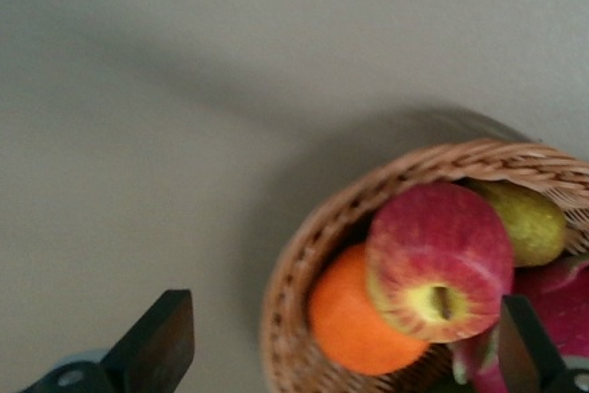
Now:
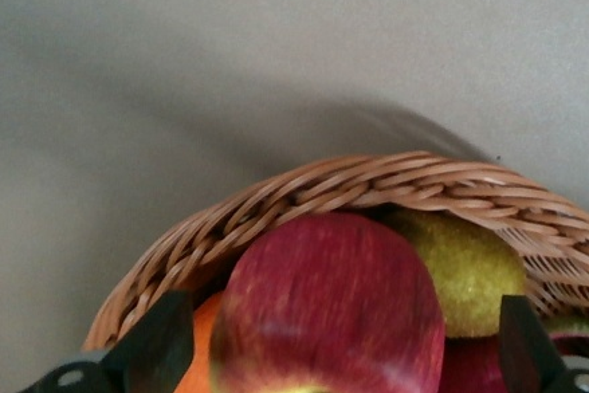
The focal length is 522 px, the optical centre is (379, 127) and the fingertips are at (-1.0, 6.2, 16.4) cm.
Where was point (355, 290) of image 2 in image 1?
[457, 223]
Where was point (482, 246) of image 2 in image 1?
[533, 201]
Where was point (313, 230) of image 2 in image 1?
[424, 192]
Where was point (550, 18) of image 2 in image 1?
[570, 34]
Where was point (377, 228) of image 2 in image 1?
[463, 190]
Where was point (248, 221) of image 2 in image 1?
[375, 194]
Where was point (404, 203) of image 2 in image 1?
[477, 175]
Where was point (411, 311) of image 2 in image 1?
[492, 235]
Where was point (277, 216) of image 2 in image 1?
[394, 189]
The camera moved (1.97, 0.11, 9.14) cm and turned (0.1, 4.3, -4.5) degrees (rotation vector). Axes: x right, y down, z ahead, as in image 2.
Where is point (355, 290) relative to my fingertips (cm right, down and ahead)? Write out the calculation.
Same point in image 1: (457, 223)
Lens distortion: small
With the camera's turn undone = (457, 223) rotated by (-0.1, -4.3, 4.5) degrees = (410, 227)
Disparity in y = 227 - 290 = -63 px
Pixels from centre = 227 - 127 = 100 px
Depth = (focal length * move down - pixels from centre * move ahead) / disparity = (522 * 0.11 - 100 * 9.14) / (-63) = (57.42 - 914) / (-63) = -856.58 / (-63) = 13.6 cm
Right of the camera = (x - centre x) * depth / focal length = (355 - 379) * 13.6 / 522 = -0.6 cm
Down from the camera = (y - centre y) * depth / focal length = (290 - 127) * 13.6 / 522 = 4.2 cm
Offset = (right, down, depth) - fingertips = (-0.6, 4.2, 13.6) - (-1.0, 6.2, 16.4) = (0.4, -2.0, -2.8) cm
If I closed now, would that point be between the fingertips? no
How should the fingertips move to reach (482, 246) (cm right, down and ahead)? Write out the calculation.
Same point in image 1: (533, 201)
Lens distortion: small
With the camera's turn undone = (533, 201) rotated by (-0.1, -4.3, 4.5) degrees = (485, 211)
Disparity in y = 211 - 246 = -35 px
Pixels from centre = 211 - 127 = 84 px
Depth = (focal length * move down - pixels from centre * move ahead) / disparity = (522 * 0.11 - 84 * 9.14) / (-35) = (57.42 - 767.76) / (-35) = -710.34 / (-35) = 20.3 cm
Right of the camera = (x - centre x) * depth / focal length = (482 - 379) * 20.3 / 522 = 4.0 cm
Down from the camera = (y - centre y) * depth / focal length = (246 - 127) * 20.3 / 522 = 4.6 cm
Offset = (right, down, depth) - fingertips = (4.0, 4.6, 20.3) - (-1.0, 6.2, 16.4) = (5.0, -1.6, 3.9) cm
If I closed now, would that point be between the fingertips? no
